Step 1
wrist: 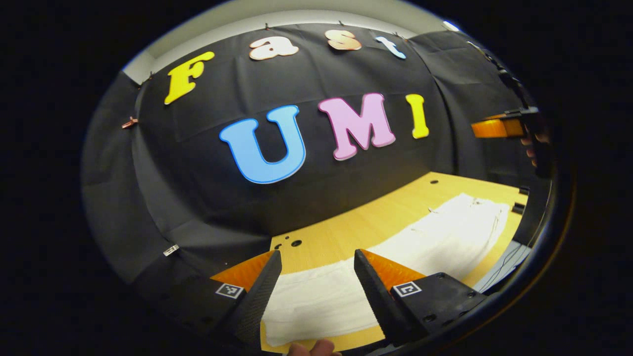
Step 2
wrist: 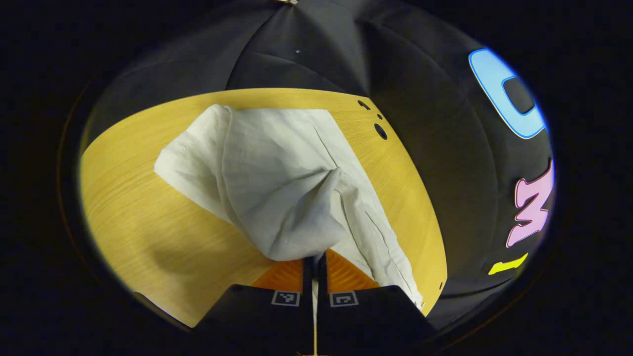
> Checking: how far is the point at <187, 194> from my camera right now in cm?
10.1 cm.
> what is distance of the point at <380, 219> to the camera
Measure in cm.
22.3 cm.
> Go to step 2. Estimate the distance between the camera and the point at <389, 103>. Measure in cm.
44.2 cm.
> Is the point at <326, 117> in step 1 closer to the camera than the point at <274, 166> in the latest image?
Nope.
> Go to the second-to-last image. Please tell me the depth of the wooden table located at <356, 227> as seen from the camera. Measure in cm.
64.8 cm.
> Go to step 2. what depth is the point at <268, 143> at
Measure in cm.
16.0 cm.
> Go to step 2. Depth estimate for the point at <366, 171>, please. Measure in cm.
26.2 cm.
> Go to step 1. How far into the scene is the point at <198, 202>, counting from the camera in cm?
57.8 cm.
